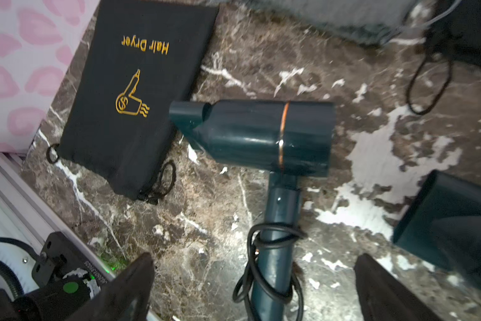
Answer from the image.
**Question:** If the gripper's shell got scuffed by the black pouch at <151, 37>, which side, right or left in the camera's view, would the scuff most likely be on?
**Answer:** left

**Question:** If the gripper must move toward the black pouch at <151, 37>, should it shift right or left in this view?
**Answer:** left

